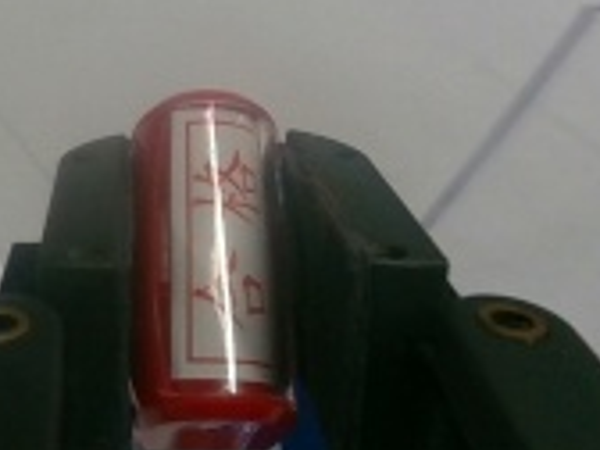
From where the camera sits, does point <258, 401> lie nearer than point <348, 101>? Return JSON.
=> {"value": true}
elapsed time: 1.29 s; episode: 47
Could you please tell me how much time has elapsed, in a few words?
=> 1.29 s
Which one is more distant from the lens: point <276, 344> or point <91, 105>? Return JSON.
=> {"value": "point <91, 105>"}
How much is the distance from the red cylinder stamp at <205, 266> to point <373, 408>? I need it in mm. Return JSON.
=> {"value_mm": 25}
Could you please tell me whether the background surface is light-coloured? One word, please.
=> Yes
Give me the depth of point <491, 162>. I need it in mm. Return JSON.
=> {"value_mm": 263}
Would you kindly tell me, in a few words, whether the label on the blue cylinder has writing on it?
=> It does, but the cylinder is red.
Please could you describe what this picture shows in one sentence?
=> A shiny red cylinder with a white label bearing red characters is held between two dark gripper jaws above a pale surface.
